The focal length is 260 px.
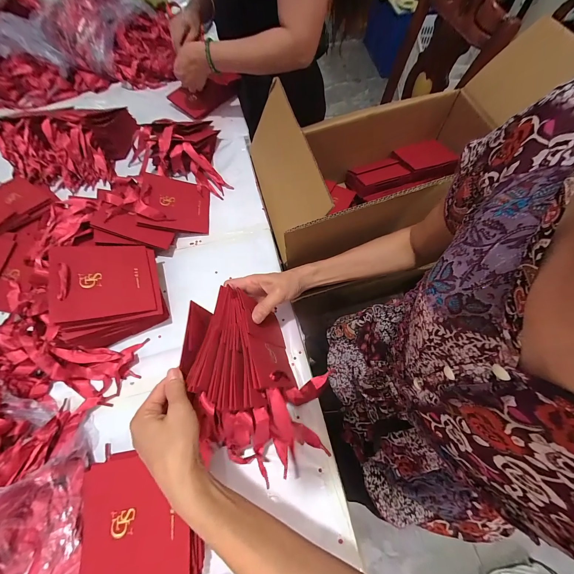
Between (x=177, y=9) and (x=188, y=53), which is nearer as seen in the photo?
(x=188, y=53)

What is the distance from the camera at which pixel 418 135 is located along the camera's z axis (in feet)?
2.547

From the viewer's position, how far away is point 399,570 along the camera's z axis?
0.924 m

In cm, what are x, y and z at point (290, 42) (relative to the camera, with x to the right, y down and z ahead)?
(0.8, -55.0, 59.4)

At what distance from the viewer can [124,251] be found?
493mm

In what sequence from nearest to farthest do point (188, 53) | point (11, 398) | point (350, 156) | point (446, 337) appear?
point (446, 337)
point (11, 398)
point (188, 53)
point (350, 156)

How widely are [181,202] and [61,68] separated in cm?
70.4

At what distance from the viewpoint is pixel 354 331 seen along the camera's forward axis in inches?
21.75

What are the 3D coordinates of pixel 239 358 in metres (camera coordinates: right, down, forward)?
(-0.061, 0.091, 0.337)

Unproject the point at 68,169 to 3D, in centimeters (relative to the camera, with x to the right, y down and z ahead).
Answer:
(-52.6, -28.4, 63.5)

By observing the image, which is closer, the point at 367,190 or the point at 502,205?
the point at 502,205

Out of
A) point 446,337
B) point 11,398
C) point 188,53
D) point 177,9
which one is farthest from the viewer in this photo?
point 177,9

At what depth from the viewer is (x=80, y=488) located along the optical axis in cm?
36.2

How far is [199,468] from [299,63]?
837mm

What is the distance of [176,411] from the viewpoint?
276mm

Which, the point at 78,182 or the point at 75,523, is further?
the point at 78,182

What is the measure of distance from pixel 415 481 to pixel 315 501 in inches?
6.21

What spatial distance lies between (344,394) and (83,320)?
18.48 inches

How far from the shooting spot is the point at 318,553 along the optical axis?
0.229 m

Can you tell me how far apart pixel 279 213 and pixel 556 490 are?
807 mm

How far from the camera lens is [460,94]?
2.259ft

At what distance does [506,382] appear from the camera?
0.634 feet

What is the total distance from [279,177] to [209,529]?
76.7 cm
